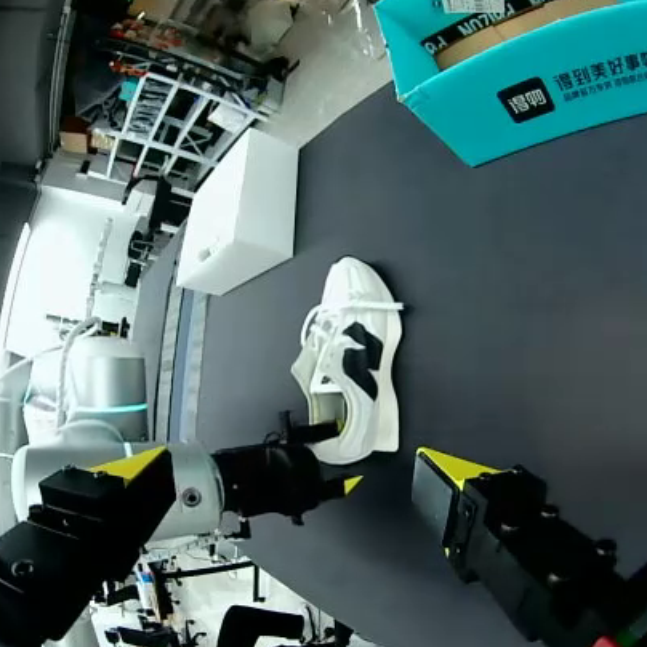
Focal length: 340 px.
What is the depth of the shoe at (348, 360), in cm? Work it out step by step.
Physical span ≈ 12.5 cm
Edge pixels: (297, 358), (391, 362)
Span in the image = √((391 − 297)² + (362 − 358)²) = 94 px
Distance = focal length × physical span / span in the image = 340 × 12.5 / 94 = 45.2 cm
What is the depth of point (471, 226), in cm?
36.6
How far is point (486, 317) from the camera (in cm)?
34.0
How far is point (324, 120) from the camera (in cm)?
216.2
